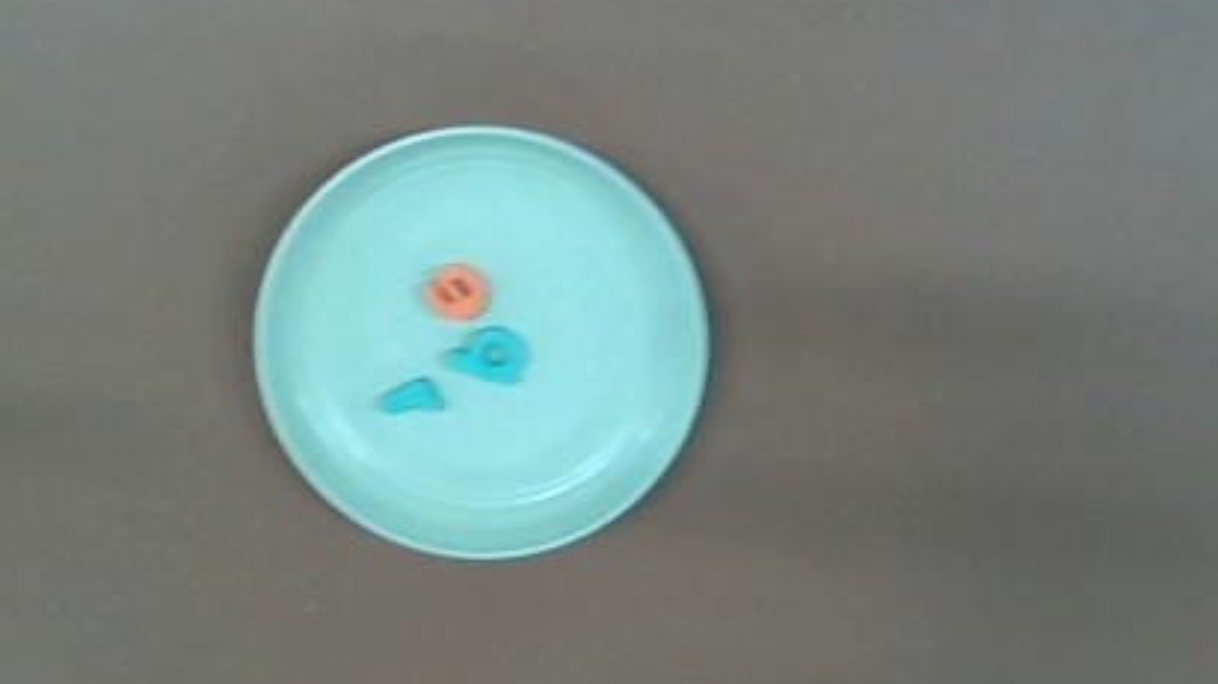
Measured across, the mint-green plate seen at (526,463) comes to 20.0 cm.
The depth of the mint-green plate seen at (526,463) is 54.5 cm.
